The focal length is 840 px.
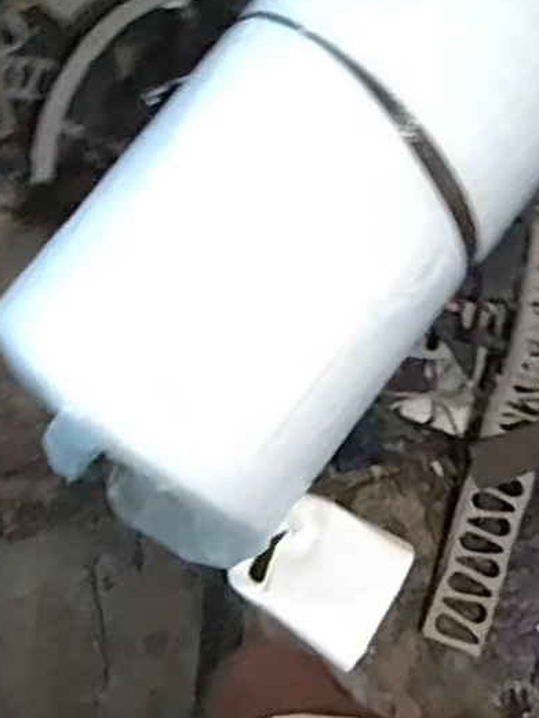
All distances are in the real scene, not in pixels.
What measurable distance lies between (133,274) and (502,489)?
707 mm

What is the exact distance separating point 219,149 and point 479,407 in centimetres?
65.4

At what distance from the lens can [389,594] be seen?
129.9 cm

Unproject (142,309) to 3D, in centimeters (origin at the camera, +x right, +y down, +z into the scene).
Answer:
(-15.4, -6.3, 103.0)

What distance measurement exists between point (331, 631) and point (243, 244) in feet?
1.988

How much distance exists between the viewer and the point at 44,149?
159.8cm

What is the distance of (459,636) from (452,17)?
0.936 meters

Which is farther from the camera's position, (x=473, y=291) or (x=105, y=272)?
(x=473, y=291)

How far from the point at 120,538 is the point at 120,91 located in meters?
0.860

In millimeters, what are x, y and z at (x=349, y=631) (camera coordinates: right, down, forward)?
(119, 395, 1284)

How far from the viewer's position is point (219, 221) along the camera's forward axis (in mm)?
1033

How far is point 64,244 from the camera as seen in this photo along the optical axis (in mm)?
1039

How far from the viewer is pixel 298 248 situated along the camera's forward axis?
104.6cm

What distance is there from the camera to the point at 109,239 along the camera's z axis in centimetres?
101.9

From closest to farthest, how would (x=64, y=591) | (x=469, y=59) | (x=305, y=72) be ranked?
(x=305, y=72) < (x=469, y=59) < (x=64, y=591)

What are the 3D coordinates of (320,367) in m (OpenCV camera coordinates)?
(0.067, 0.009, 1.087)

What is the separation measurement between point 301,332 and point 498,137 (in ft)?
1.625

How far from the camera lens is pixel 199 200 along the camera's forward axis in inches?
40.41

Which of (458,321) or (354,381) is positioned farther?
(458,321)

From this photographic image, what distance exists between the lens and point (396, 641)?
4.281 ft

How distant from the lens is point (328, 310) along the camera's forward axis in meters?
1.068

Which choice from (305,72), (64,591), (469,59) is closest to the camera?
(305,72)

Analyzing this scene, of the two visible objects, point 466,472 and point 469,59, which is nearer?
point 469,59
